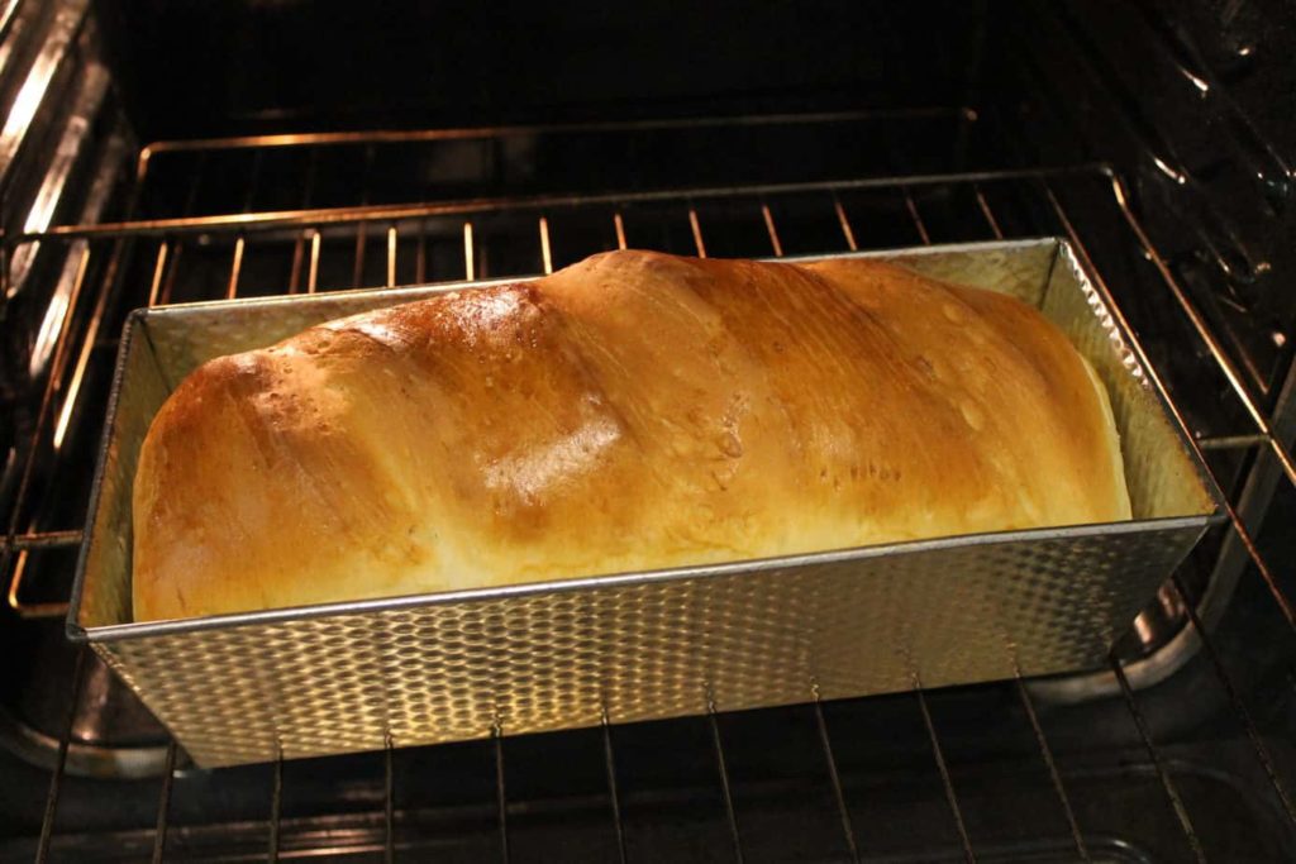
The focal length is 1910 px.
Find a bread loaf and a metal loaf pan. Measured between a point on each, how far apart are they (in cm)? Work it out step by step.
Bread loaf: pixel (615, 430), depth ≈ 52.3 cm
Metal loaf pan: pixel (635, 612), depth ≈ 50.3 cm
Difference in the image plane ≈ 4.9 cm
Depth difference = 52.3 - 50.3 = 2.0 cm
Straight-line distance = sqrt(difference in the image plane^2 + depth difference^2) = sqrt(4.9^2 + 2.0^2) = 5.3 cm
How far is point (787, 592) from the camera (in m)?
0.506
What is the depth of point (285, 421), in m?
0.517
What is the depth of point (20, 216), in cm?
62.0
